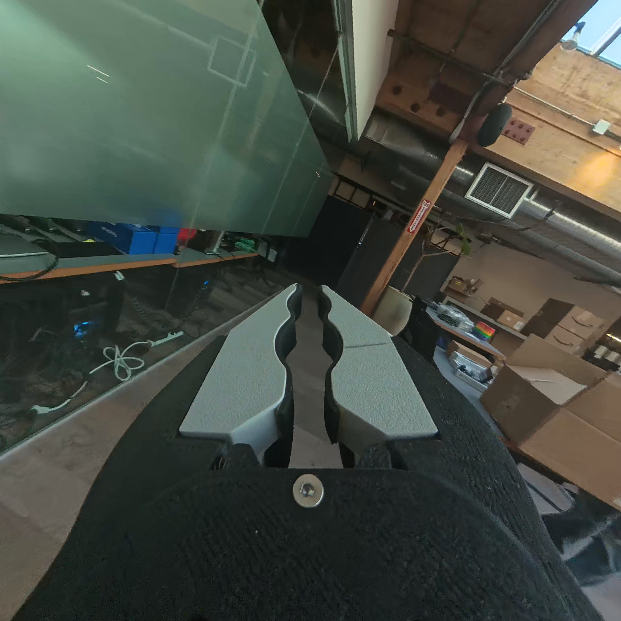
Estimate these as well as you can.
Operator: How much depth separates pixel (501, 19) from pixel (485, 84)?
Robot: approx. 0.61m
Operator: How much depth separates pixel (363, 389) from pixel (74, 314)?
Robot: approx. 1.00m
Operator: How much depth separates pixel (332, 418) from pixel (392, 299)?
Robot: approx. 3.80m
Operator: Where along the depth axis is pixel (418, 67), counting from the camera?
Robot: approx. 3.18m
